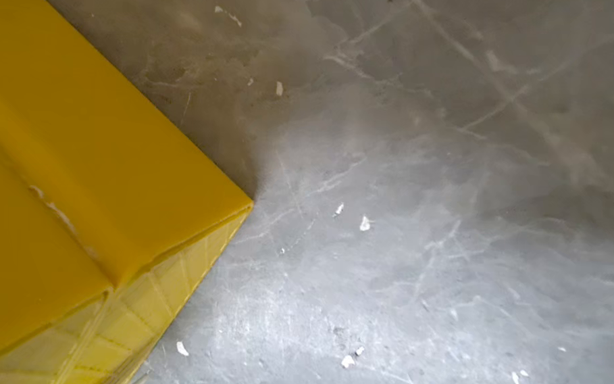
point 490,195 z-depth - 5.8 in
point 527,316/point 290,351 closer to camera - point 527,316
distance between point 490,195 and point 290,351 - 3.5 in
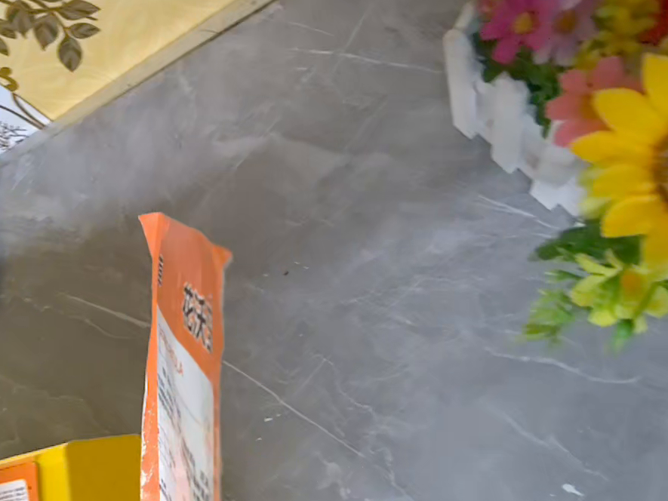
point 496,404 z-depth - 15.0 in
point 531,137/point 358,65 closer to camera - point 531,137
distance between point 531,137 and point 358,65 - 6.6 in
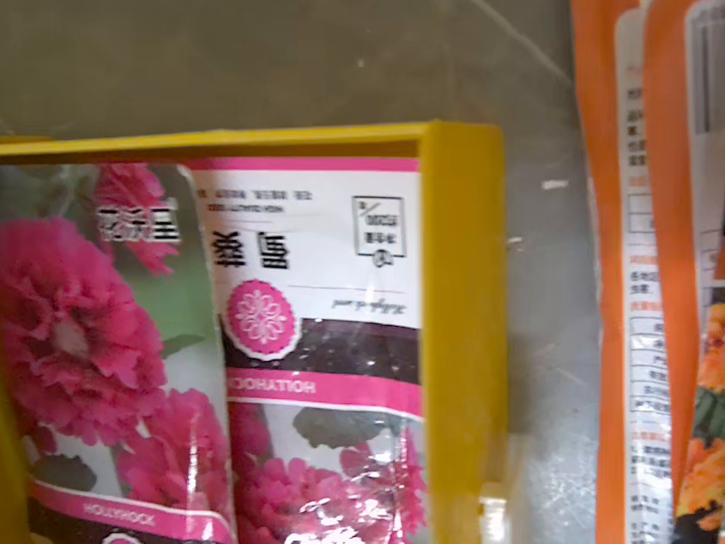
point 297,208 z-depth - 6.7 in
point 14,268/point 666,231 closer to camera - point 666,231
distance between point 14,268 and point 666,231 - 7.7 in
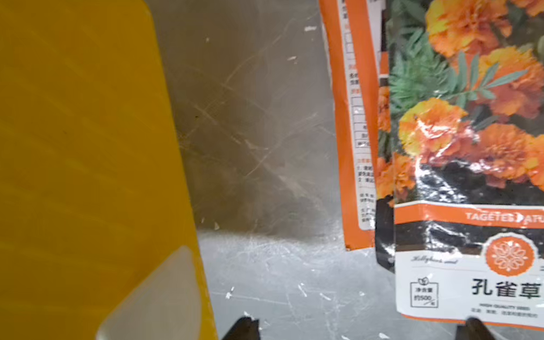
point 231,124 z-depth - 8.4 in
point 484,322/point 190,128 closer to camera - point 484,322
distance between point 231,124 and point 444,107 - 4.7 in
